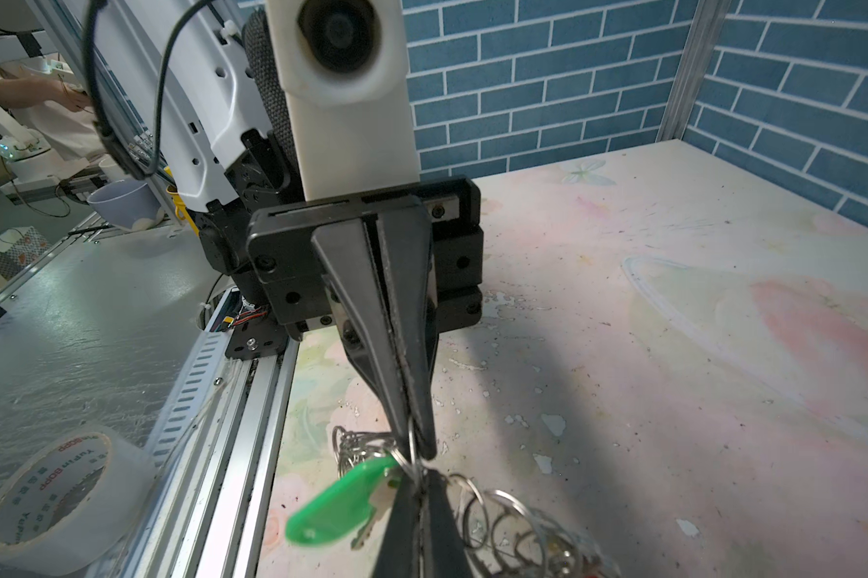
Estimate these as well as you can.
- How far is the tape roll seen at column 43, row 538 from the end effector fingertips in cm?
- ~31.4 centimetres
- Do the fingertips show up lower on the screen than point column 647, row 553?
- no
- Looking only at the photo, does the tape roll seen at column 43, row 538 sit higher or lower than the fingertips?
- lower
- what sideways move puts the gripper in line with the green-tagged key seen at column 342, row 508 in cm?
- 2.2 centimetres to the left
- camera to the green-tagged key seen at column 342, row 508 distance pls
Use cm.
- ~10.1 centimetres
